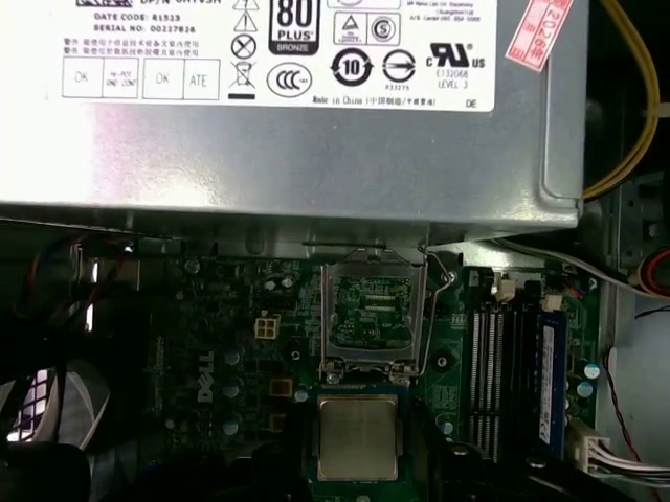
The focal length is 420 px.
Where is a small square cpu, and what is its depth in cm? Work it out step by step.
Pixel: (359, 445)
Opposite edges: (359, 394), (359, 480)
Size in the image = 480 - 394 = 86 px
True size ≈ 3.3 cm
Distance = focal length × true size / size in the image = 420 × 3.3 / 86 = 16.1 cm
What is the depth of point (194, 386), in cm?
21.4
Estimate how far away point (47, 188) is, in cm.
7.3
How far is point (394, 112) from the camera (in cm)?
7.2
